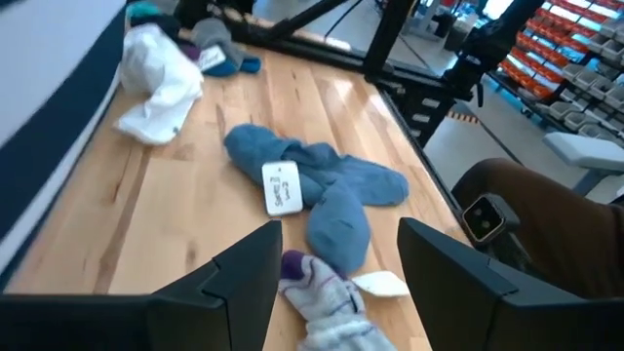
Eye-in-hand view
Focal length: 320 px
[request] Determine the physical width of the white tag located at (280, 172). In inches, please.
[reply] 1.3 inches.
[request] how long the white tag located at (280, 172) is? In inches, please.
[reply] 2.0 inches.
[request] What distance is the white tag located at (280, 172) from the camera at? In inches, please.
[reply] 12.2 inches.
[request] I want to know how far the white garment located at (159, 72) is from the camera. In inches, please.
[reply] 13.9 inches.
